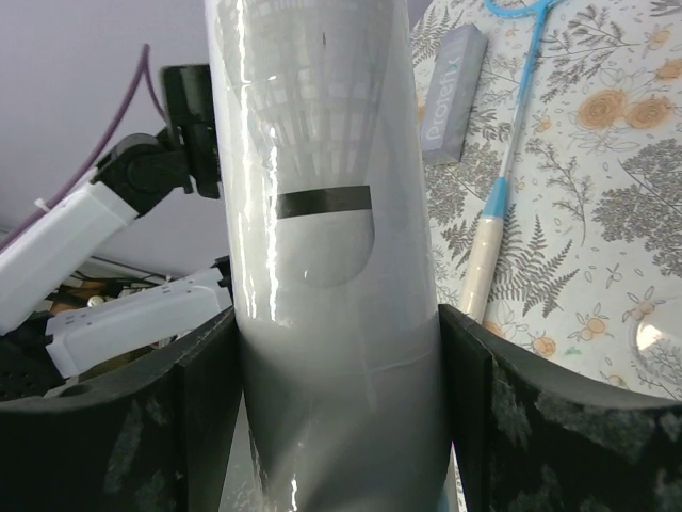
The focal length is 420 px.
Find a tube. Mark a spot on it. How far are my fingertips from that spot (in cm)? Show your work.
Where the fingertips would meet: at (340, 315), depth ≈ 14.9 cm
Tube: at (313, 79), depth ≈ 10.2 cm
Ahead = object depth − fingertip depth = 10.2 − 14.9 = -4.7 cm
Right of the fingertips ≈ -0.6 cm
Down from the fingertips ≈ -6.4 cm
Total distance = √(ahead² + right² + down²) = √((-4.7)² + (-0.6)² + (-6.4)²) = 8.0 cm
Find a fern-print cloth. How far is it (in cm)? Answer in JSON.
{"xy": [588, 276], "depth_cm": 34.0}
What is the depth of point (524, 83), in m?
0.438
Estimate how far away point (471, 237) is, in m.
0.442
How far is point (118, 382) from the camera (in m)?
0.080
